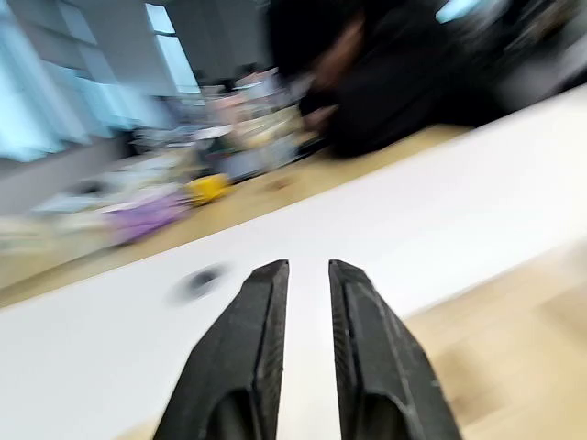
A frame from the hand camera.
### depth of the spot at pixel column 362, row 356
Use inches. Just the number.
2.3

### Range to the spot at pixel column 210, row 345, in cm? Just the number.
6.2

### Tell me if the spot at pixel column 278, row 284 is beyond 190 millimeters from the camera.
no

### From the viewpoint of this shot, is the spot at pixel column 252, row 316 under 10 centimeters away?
yes

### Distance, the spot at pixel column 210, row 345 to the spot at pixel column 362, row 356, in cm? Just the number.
3.3

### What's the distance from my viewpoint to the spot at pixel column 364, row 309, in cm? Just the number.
6.8

